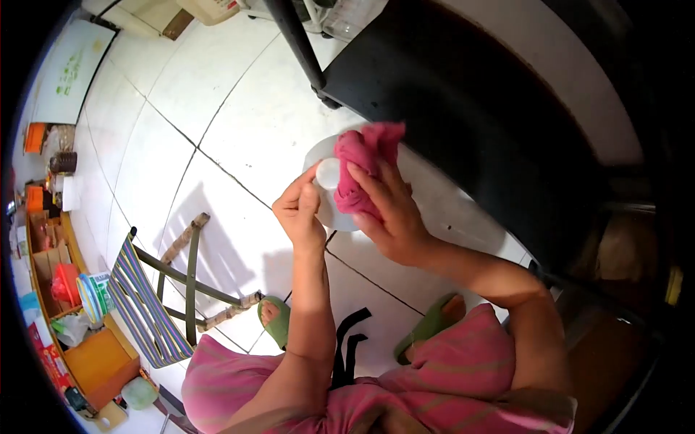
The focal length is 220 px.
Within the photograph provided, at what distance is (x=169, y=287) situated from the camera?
2.013 feet

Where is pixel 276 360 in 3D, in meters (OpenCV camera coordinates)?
(-0.134, 0.270, 0.332)

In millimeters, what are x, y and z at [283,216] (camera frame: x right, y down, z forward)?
(-84, 3, 280)

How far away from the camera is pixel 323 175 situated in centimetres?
25.3

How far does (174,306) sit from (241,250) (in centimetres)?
46.7

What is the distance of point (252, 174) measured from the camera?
55.0 cm

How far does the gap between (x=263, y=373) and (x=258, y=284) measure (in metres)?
0.344

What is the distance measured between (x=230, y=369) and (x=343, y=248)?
1.264 ft

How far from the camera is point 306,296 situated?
1.004 feet

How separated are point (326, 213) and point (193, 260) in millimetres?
409

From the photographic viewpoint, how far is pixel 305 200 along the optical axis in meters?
0.253

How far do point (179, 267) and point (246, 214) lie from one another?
14.37 inches

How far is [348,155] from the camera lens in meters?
0.244

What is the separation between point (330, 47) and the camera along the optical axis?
50.3 centimetres

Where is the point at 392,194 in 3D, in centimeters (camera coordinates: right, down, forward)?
(5.1, -2.3, 25.6)

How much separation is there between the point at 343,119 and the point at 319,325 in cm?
46.0

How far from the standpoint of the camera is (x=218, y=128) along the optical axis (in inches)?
21.45

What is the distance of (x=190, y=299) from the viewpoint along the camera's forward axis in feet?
1.269
